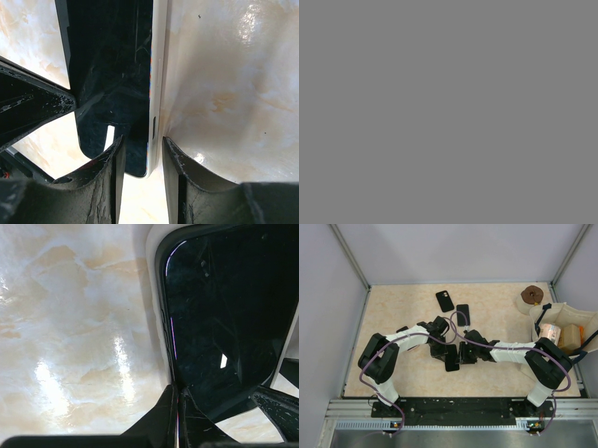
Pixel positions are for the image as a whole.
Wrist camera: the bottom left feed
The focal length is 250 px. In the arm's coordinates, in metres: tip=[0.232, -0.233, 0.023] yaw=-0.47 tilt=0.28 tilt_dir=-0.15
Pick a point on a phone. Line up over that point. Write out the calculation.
Phone: at (228, 310)
Spot straight below the gripper: (169, 373)
Gap right in the picture: about 0.027 m
Gap up in the picture: about 0.051 m
Picture right, in the arm's axes = (cos(yaw), sin(yaw)) = (cos(-0.47), sin(-0.47)) = (0.892, -0.453)
Picture up, in the arm's axes = (-sin(yaw), cos(yaw)) = (0.453, 0.892)
Move = gap right * picture right + gap up * picture up = 0.027 * (0.892, -0.453) + 0.051 * (0.453, 0.892) = (0.047, 0.033) m
New position = tip + move = (0.232, -0.233) + (0.047, 0.033) = (0.279, -0.200) m
Length of the move = sqrt(0.047^2 + 0.033^2) = 0.057 m
Lined up already (within 0.02 m)? 0.057 >= 0.02, so no
